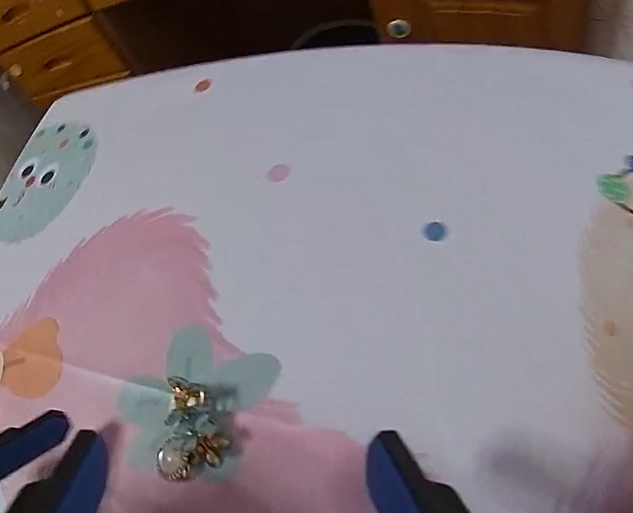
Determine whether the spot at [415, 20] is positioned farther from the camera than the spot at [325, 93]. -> Yep.
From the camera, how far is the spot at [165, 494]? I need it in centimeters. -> 17.7
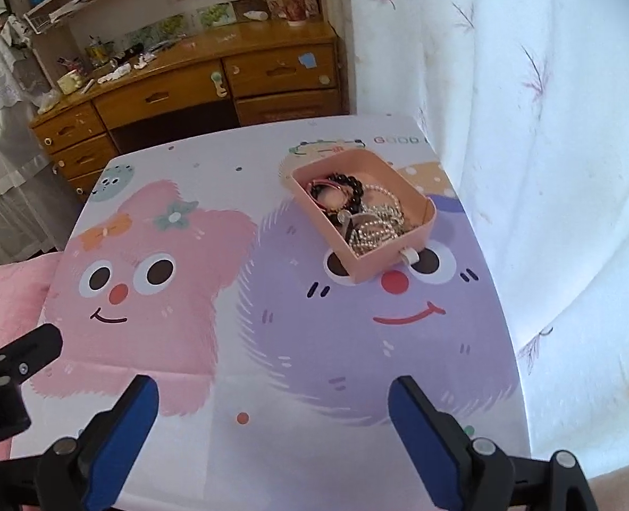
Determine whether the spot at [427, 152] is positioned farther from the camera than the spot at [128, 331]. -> Yep.
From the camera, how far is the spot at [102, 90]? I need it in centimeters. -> 83.6
